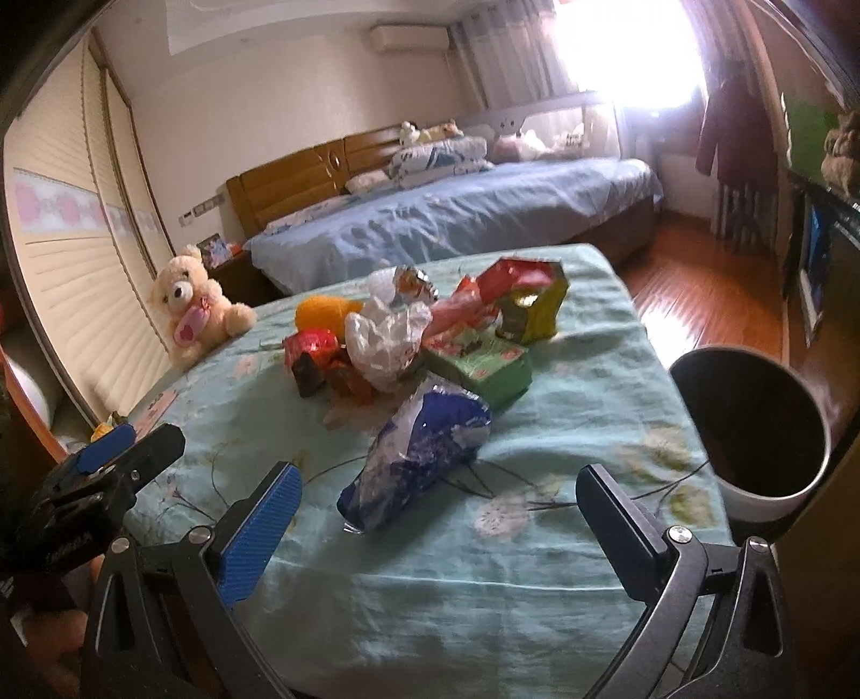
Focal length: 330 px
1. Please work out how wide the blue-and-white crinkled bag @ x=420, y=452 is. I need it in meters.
about 0.043 meters
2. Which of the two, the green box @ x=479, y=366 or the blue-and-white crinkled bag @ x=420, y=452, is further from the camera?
the green box
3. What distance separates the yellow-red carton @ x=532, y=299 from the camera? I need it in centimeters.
about 26.9 centimeters
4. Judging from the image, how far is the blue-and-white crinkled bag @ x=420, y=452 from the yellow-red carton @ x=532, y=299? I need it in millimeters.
about 167 millimeters
